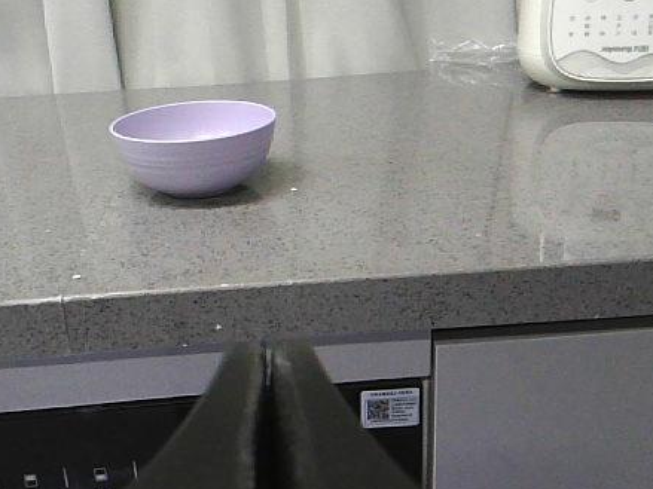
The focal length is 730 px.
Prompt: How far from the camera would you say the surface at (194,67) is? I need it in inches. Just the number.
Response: 40.6

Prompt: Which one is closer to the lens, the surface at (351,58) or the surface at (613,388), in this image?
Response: surface at (613,388)

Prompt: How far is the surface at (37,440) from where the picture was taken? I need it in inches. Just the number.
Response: 19.4

